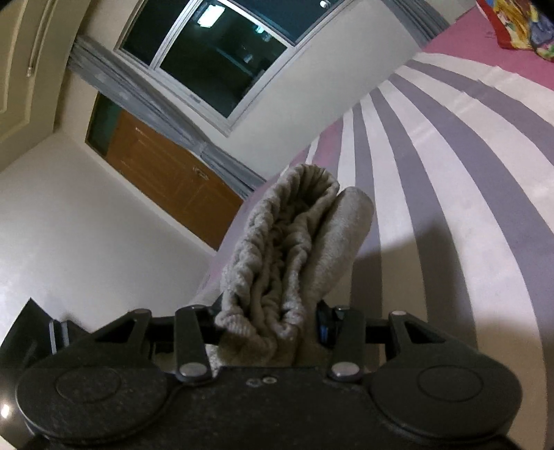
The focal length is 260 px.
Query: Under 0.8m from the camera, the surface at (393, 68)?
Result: No
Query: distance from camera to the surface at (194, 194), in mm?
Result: It's roughly 2701mm from the lens.
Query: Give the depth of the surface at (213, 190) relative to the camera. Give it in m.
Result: Estimated at 2.592m.
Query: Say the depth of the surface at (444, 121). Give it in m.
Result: Roughly 0.322m.
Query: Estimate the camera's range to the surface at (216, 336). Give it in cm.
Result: It's 10.2cm away.
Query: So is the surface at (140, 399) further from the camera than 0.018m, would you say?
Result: Yes
